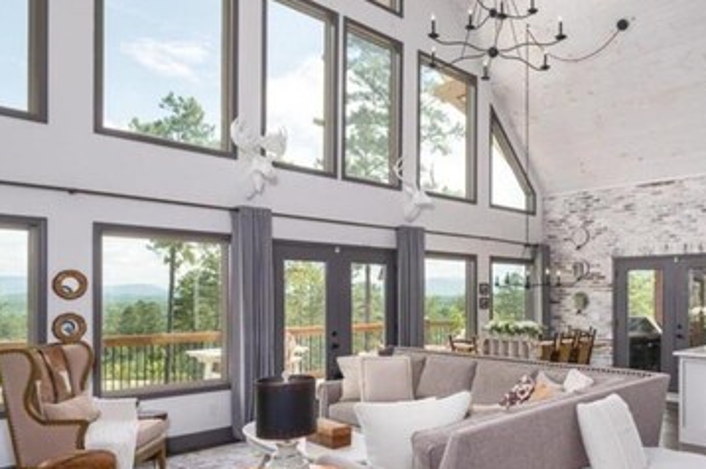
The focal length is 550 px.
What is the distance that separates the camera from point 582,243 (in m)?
9.02

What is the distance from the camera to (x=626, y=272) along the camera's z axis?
27.5ft

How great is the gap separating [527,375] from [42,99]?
191 inches

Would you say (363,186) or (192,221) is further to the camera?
(363,186)

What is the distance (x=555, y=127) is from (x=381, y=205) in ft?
10.7

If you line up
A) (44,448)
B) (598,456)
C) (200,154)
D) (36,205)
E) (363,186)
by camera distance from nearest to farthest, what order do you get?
(598,456)
(44,448)
(36,205)
(200,154)
(363,186)

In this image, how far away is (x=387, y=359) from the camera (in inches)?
221

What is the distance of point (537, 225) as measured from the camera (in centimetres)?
970

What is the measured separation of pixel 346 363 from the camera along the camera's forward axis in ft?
18.9

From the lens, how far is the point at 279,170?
6.68 metres

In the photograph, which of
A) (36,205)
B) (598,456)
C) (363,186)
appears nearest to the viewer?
(598,456)

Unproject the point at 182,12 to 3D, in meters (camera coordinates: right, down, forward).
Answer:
(-1.71, -2.28, 6.44)

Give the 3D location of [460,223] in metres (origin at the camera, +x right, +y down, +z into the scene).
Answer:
(1.72, -0.15, 8.59)

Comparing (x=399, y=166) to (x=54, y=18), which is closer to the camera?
(x=54, y=18)

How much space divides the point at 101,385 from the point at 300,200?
285cm

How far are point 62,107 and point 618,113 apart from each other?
6.74 metres

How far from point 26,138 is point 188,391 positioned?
2.67 metres

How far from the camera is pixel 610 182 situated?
342 inches

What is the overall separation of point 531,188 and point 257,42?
17.5 ft

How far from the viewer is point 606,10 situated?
22.6 feet

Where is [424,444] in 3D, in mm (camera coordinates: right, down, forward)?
(336, 970, 2441)

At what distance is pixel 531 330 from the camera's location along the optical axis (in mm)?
6395

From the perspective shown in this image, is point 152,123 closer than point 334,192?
Yes
